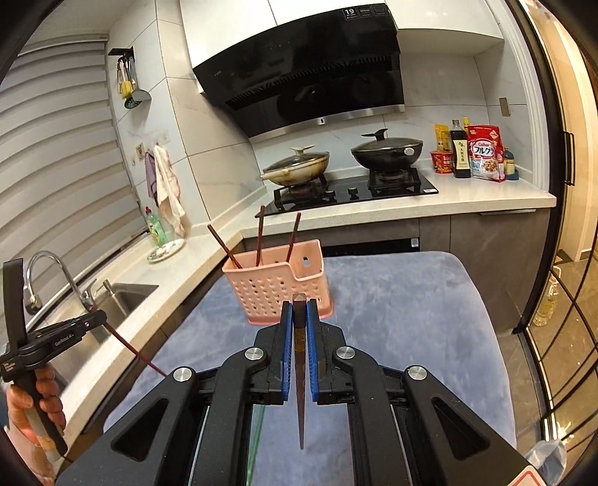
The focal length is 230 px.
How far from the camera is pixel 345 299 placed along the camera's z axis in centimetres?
48.6

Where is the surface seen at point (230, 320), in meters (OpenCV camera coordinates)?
(-0.165, 0.163, 0.513)

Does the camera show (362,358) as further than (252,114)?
No

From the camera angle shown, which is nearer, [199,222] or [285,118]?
[199,222]

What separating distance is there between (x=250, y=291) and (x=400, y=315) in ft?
0.958

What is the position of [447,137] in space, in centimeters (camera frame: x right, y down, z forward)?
(78.6, -60.5, 94.2)

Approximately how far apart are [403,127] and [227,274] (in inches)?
45.69

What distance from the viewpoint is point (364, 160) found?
2.875 feet

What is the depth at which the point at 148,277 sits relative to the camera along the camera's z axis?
0.738 m

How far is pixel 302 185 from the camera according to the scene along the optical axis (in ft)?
3.495

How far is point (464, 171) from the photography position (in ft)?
2.625

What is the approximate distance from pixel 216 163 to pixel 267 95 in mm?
431

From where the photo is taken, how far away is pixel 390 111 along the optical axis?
3.178 ft

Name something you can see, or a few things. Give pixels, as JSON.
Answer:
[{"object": "brown chopstick", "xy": [299, 359]}]

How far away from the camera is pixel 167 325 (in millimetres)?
550

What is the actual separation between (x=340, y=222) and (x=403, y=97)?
76.1 cm

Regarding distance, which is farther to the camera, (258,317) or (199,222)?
(199,222)

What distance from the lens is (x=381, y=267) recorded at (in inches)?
21.70
